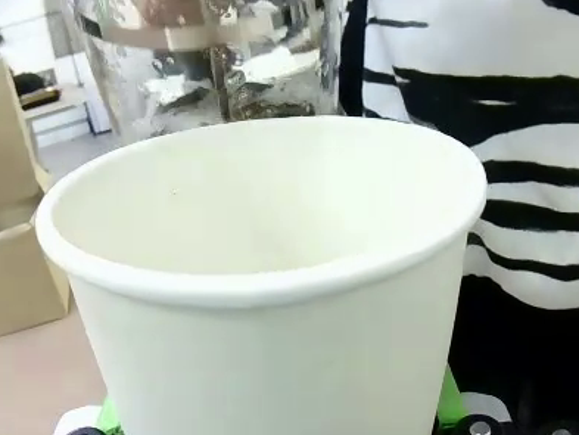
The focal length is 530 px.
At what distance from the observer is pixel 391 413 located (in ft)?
0.28

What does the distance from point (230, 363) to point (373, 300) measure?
0.02 metres

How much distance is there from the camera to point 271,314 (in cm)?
7.0

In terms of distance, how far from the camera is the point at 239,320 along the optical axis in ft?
0.23

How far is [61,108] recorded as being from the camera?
1987 mm

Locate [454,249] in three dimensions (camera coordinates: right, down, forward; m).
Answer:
(0.026, 0.005, 0.082)

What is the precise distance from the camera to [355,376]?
0.08 meters

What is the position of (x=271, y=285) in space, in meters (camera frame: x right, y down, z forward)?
(-0.002, 0.009, 0.068)

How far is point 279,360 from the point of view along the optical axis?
73 millimetres

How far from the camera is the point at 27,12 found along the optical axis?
17.234ft

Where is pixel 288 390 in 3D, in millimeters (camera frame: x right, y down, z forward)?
(0, 25, 76)

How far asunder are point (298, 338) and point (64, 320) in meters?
0.41

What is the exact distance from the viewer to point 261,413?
3.08 inches

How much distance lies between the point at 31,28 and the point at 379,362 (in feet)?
20.95

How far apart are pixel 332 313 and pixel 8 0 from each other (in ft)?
21.12

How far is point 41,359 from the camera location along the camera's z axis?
1.233ft
